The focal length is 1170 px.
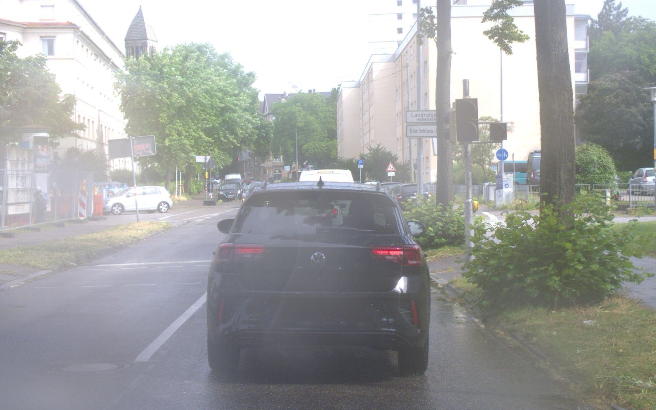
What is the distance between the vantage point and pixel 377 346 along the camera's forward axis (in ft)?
28.1

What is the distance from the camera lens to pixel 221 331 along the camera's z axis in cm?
863

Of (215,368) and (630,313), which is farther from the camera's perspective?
(630,313)

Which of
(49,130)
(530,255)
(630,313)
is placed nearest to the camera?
(630,313)

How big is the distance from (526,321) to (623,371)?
3269 mm

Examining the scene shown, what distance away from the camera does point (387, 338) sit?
28.2 feet

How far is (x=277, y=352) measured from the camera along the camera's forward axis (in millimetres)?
8601

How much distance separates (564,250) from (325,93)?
60.0 feet

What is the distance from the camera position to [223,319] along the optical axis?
28.6ft

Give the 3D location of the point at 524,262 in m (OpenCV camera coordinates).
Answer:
(2.20, 0.68, 12.97)

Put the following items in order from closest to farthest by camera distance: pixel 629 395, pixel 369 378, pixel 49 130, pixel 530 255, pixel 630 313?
pixel 629 395 → pixel 369 378 → pixel 630 313 → pixel 530 255 → pixel 49 130

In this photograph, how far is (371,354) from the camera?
8632mm

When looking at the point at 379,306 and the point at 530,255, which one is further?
the point at 530,255

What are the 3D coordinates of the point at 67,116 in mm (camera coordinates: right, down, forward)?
(-14375, -4671, 65200)

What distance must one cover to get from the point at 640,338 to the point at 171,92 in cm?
7033

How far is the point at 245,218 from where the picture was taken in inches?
341

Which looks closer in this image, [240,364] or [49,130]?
[240,364]

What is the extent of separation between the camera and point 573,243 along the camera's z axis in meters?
12.8

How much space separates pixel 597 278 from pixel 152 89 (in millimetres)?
68127

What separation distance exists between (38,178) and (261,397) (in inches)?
1500

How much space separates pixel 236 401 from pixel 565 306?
17.4ft

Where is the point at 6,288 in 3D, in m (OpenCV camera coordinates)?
(-5.05, 1.38, 18.50)

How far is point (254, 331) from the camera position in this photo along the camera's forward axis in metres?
8.66
